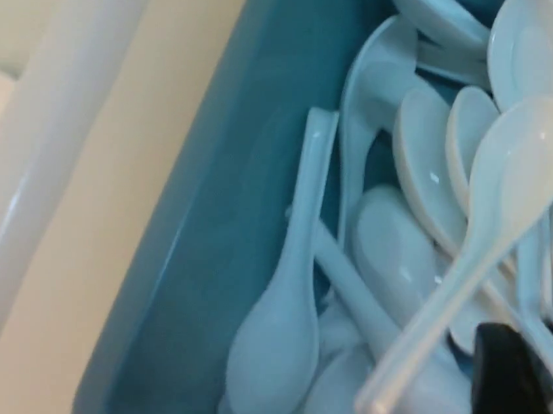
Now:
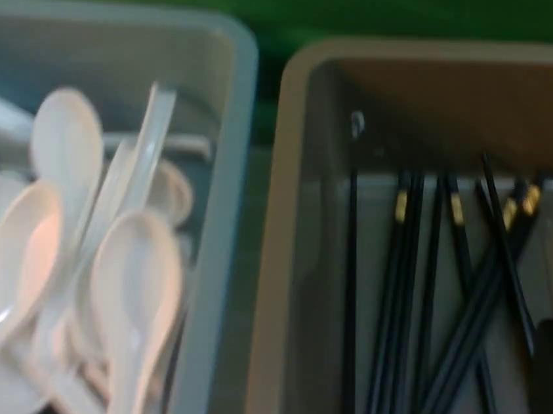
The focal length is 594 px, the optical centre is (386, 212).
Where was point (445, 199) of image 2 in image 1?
out of view
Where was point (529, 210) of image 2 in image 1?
out of view
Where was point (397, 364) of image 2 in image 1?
out of view
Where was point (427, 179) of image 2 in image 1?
out of view
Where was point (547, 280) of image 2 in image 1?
out of view
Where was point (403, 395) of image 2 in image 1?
out of view
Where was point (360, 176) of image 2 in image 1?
out of view
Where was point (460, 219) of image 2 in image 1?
out of view
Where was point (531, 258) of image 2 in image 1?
out of view
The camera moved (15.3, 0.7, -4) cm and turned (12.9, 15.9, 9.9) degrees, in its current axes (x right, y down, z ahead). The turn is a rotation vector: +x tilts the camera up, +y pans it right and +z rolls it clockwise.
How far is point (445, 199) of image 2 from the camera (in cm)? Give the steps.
Same point in image 1: out of view, so can't triangulate
Depth: about 36.6 cm
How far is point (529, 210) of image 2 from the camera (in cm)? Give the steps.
Same point in image 1: out of view, so can't triangulate
Depth: about 36.0 cm
